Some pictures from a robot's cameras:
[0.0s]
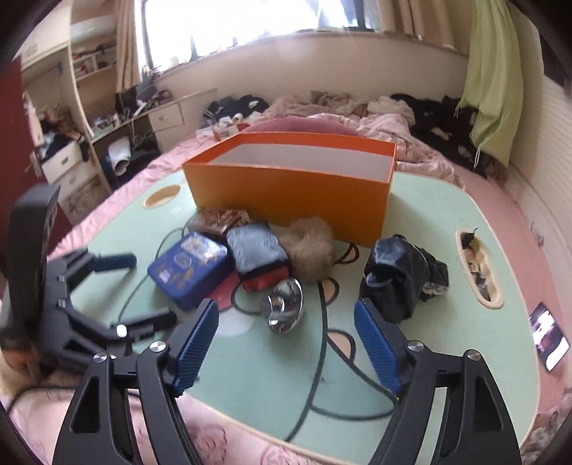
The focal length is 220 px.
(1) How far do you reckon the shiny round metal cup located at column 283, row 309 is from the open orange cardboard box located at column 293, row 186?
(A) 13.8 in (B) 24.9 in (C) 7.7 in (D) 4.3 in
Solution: (D) 4.3 in
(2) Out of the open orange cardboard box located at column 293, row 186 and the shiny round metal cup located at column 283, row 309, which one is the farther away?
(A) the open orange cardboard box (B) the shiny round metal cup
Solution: (A) the open orange cardboard box
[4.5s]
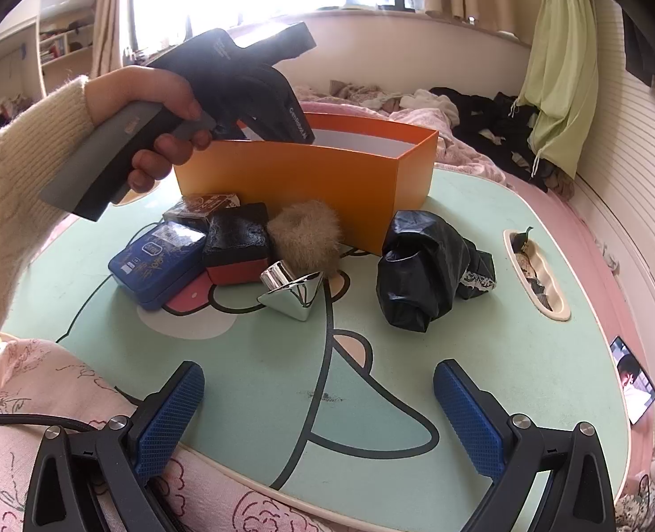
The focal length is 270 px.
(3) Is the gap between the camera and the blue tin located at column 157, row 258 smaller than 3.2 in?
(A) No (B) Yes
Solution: (A) No
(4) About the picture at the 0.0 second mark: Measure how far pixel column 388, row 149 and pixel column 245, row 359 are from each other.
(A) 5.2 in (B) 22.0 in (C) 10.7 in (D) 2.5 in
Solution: (C) 10.7 in
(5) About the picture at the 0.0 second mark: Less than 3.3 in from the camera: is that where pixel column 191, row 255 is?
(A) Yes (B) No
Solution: (B) No
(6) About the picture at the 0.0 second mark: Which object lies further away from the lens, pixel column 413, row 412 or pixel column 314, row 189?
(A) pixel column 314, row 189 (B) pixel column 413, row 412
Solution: (A) pixel column 314, row 189
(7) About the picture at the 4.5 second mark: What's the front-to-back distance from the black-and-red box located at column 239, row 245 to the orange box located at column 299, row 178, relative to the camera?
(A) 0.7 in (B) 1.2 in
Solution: (B) 1.2 in
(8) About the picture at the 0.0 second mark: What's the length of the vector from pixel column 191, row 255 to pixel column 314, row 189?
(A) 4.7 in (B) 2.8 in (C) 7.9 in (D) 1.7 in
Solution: (A) 4.7 in
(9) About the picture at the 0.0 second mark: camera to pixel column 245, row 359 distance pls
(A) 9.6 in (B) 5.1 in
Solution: (B) 5.1 in
